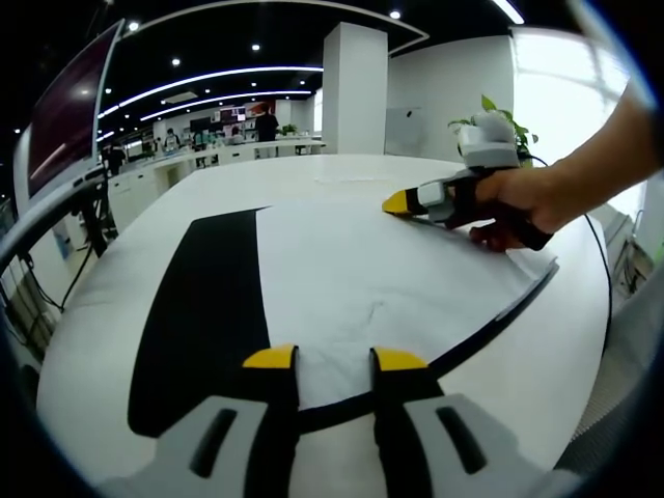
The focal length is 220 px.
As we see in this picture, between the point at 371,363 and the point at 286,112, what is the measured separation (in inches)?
282.46

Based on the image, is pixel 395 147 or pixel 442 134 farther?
pixel 395 147

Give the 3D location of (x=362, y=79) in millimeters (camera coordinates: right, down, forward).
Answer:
(368, -2213, 2205)

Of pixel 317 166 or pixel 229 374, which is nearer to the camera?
pixel 229 374

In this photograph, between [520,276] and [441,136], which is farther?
[441,136]

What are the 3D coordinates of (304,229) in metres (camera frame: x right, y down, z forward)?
(-0.036, -0.023, 0.261)

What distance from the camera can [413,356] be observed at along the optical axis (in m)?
0.09

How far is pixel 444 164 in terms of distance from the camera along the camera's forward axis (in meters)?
1.03

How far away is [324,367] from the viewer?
0.364 ft

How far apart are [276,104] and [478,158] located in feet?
23.15

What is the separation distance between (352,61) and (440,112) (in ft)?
4.47

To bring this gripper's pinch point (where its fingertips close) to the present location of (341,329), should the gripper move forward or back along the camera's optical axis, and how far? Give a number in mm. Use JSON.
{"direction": "forward", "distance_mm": 20}

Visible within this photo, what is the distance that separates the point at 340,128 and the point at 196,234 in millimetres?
2705

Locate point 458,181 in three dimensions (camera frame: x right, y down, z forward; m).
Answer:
(0.133, -0.074, 0.201)

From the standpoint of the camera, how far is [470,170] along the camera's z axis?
0.639ft

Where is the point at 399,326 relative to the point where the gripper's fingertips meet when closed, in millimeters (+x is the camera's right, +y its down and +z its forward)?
(40, -7, 19)

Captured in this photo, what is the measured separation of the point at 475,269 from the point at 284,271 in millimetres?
183

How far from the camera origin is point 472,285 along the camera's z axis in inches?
6.38

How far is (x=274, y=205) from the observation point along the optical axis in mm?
345

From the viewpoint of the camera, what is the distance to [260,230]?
0.865ft

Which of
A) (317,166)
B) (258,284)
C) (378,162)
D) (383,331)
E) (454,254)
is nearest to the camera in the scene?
(383,331)

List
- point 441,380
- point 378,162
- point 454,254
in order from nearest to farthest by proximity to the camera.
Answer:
point 441,380 → point 454,254 → point 378,162

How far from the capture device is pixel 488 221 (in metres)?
0.28

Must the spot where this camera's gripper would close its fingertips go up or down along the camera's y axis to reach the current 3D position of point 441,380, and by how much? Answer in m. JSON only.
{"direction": "down", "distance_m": 0.019}

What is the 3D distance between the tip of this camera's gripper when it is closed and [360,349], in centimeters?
1.4

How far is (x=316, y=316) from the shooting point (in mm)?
145

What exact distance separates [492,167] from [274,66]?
5246 millimetres
